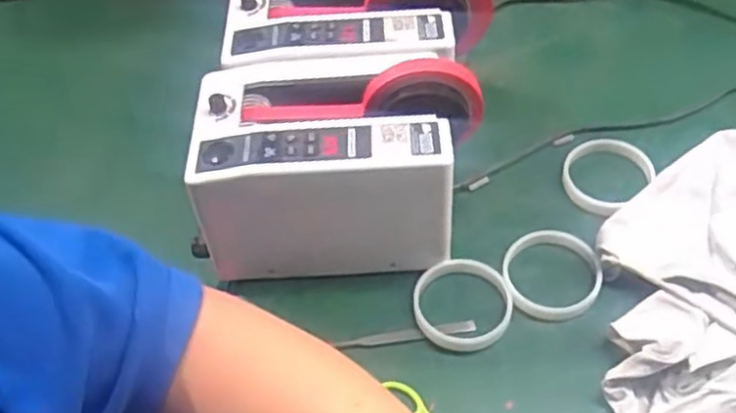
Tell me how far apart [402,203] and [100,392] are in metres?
0.34

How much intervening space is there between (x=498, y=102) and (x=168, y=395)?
0.54 meters

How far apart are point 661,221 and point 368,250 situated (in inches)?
10.32

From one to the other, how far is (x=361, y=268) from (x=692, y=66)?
42.4cm

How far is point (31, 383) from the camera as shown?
10.64 inches

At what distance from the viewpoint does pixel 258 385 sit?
11.30 inches

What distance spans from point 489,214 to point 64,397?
466mm

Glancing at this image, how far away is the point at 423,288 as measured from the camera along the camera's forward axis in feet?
2.08

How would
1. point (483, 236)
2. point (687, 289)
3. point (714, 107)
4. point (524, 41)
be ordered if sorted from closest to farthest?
point (687, 289) → point (483, 236) → point (714, 107) → point (524, 41)

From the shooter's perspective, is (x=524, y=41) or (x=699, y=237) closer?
(x=699, y=237)

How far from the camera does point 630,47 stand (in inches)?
31.15

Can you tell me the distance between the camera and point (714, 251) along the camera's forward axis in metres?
0.60

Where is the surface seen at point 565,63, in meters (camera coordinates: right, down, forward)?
(0.218, -0.158, 0.784)

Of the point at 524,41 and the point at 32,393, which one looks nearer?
the point at 32,393

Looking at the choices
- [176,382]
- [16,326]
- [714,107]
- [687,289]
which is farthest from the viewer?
[714,107]

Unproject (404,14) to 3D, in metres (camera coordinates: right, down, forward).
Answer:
(0.033, -0.177, 0.651)

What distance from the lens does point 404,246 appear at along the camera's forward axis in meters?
0.63

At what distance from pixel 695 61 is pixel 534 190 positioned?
0.25 meters

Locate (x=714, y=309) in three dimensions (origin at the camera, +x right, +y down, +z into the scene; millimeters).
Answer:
(272, 81, 560)

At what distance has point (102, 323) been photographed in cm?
28.9

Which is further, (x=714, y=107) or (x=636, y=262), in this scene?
(x=714, y=107)

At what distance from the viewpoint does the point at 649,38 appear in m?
0.79

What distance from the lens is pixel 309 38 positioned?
24.77 inches
